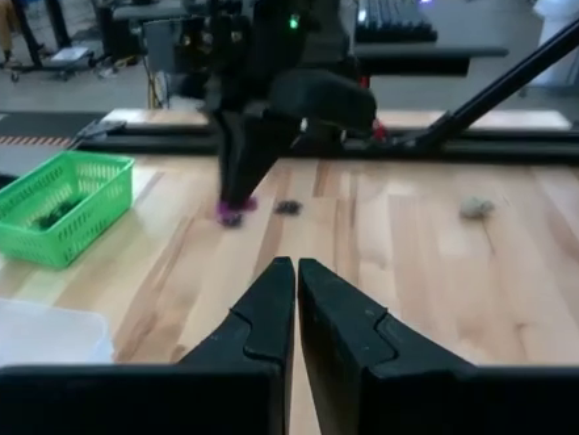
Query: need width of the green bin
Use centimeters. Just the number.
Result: 16.7
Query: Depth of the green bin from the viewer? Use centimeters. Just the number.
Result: 51.4
